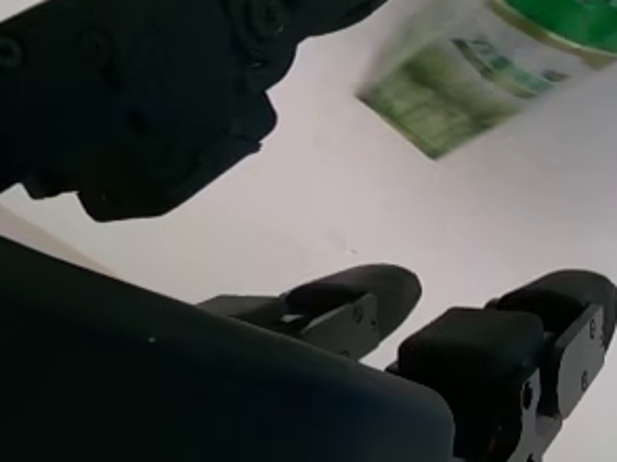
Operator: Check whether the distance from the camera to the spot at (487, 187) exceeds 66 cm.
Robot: nope
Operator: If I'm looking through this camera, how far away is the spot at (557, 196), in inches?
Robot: about 10.0 in
